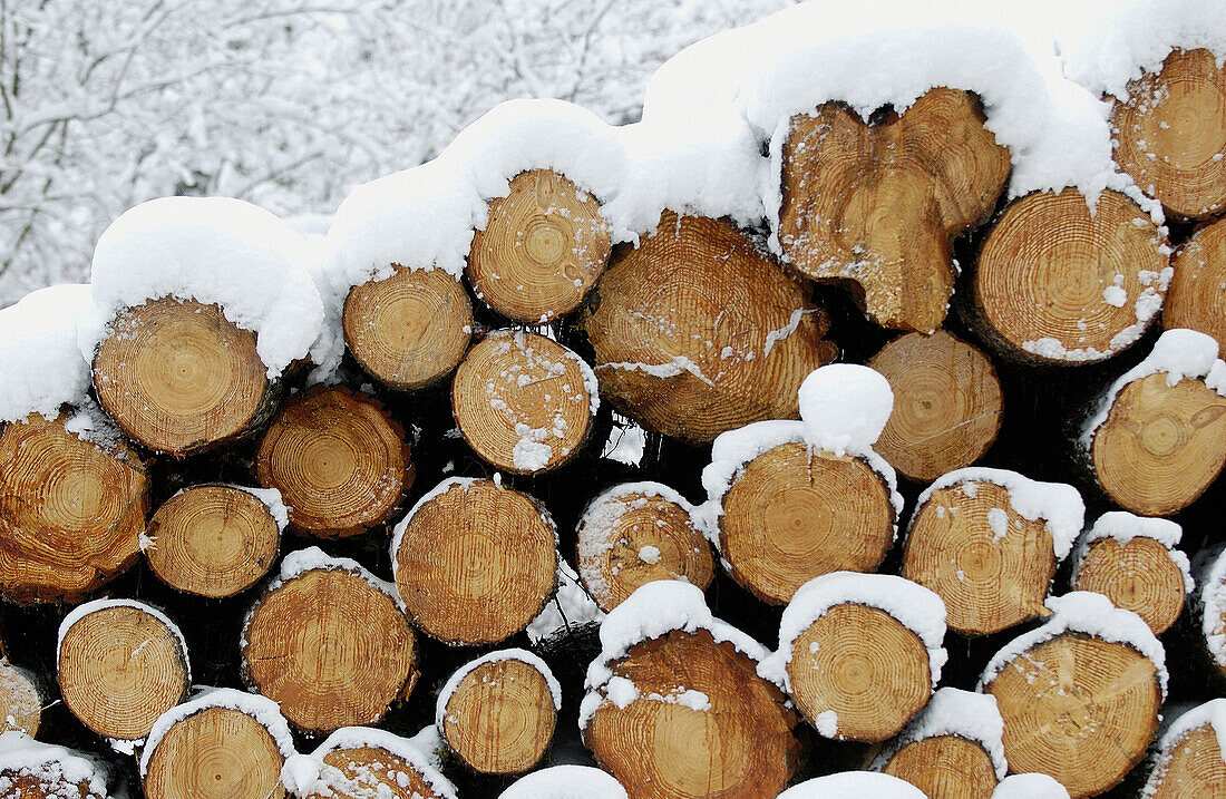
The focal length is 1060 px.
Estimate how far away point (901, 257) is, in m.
1.767
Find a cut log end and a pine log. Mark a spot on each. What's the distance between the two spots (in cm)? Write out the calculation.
Cut log end: pixel (897, 179), depth ≈ 176.1 cm
Pine log: pixel (700, 332), depth ≈ 189.6 cm
Gap across the image ≈ 40.2 cm
Depth gap = 189.6 − 176.1 = 13.5 cm
Straight-line distance = √(gap across the image² + depth gap²) = √(40.2² + 13.5²) = 42.4 cm
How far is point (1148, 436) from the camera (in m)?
1.799
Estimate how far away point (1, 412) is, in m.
1.778
